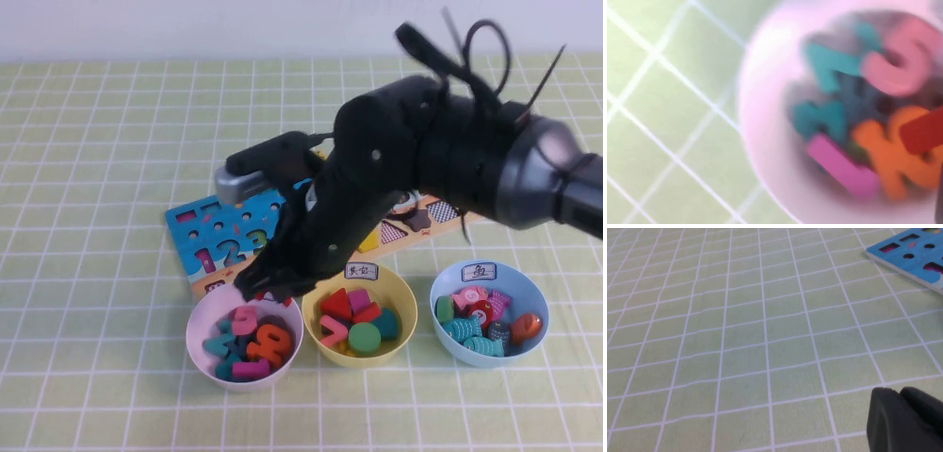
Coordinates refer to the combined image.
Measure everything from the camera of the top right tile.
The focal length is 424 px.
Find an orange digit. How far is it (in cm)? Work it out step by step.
Pixel: (900, 163)
Edge pixels: (890, 122), (930, 189)
Apparent size = sqrt((930 - 890)**2 + (189 - 122)**2) = 78 px
Actual size ~ 3.7 cm
Depth = focal length * actual size / apparent size = 424 * 3.7 / 78 = 20.1 cm
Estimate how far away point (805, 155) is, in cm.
22.7
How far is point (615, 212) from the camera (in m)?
0.265
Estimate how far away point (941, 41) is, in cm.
20.4
